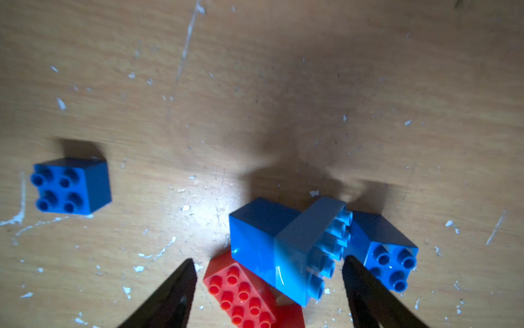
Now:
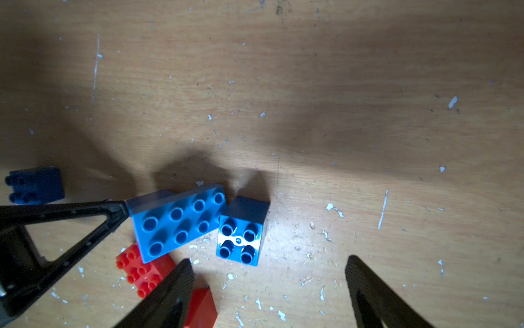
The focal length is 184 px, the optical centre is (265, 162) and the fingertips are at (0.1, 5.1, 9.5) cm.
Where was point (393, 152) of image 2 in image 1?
[521, 175]
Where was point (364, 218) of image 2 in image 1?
[477, 235]
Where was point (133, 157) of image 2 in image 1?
[230, 156]
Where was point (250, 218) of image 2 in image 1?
[404, 243]
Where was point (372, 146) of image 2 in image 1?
[506, 168]
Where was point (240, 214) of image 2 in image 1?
[394, 239]
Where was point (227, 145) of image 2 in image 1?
[357, 153]
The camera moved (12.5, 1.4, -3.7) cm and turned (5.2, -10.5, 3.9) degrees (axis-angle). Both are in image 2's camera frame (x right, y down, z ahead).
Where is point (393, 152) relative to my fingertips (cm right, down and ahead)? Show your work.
Same point in image 1: (521, 175)
Lens distortion: small
Corrected for the turn = (521, 175) rotated by (-5.2, 10.5, -3.9) degrees = (660, 174)
Parallax in x = 660 - 393 = 267 px
Pixels from centre = 660 - 265 = 395 px
Depth = (focal length · move right - pixels from centre · move ahead) / parallax = (184 · 12.5 - 395 · (-3.7)) / 267 = (2300 - (-1461.5)) / 267 = 3761.5 / 267 = 14.1 cm
Right of the camera = (x - centre x) · depth / focal length = (393 - 265) · 14.1 / 184 = 9.8 cm
Down from the camera = (y - centre y) · depth / focal length = (152 - 162) · 14.1 / 184 = -0.8 cm
From the fingertips = (right, down, depth) - fingertips = (9.8, -0.8, 14.1) - (0.1, 5.1, 9.5) = (9.7, -5.9, 4.6) cm
If I closed now, would that point be between the fingertips? no
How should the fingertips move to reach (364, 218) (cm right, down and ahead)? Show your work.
Same point in image 1: (477, 235)
Lens distortion: small
Corrected for the turn = (477, 235) rotated by (-5.2, 10.5, -3.9) degrees = (600, 260)
Parallax in x = 600 - 364 = 236 px
Pixels from centre = 600 - 265 = 335 px
Depth = (focal length · move right - pixels from centre · move ahead) / parallax = (184 · 12.5 - 335 · (-3.7)) / 236 = (2300 - (-1239.5)) / 236 = 3539.5 / 236 = 15.0 cm
Right of the camera ≈ 8.1 cm
Down from the camera ≈ 4.2 cm
From the fingertips = (right, down, depth) - fingertips = (8.1, 4.2, 15.0) - (0.1, 5.1, 9.5) = (8.0, -0.9, 5.5) cm
If I closed now, would that point be between the fingertips? no
